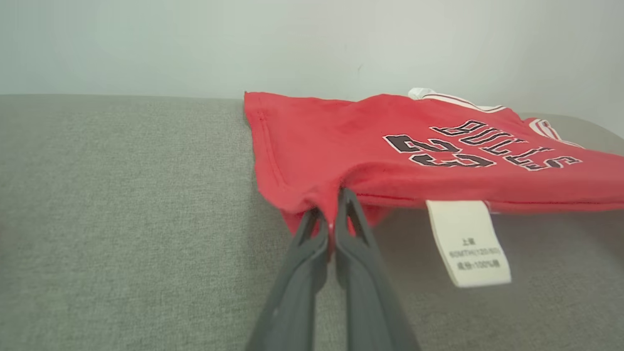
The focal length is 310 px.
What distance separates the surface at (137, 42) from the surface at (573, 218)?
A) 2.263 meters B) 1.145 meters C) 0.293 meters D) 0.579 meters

D

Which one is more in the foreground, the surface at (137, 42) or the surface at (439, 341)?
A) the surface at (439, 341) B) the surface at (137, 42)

A

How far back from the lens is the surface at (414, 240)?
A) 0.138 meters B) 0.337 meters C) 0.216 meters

C

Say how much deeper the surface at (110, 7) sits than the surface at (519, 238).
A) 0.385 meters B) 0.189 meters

B

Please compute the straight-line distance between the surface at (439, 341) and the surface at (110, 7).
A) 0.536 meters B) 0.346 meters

A

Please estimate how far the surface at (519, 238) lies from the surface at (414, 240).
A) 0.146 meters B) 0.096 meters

B

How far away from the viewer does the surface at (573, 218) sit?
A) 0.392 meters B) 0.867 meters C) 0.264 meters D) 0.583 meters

C

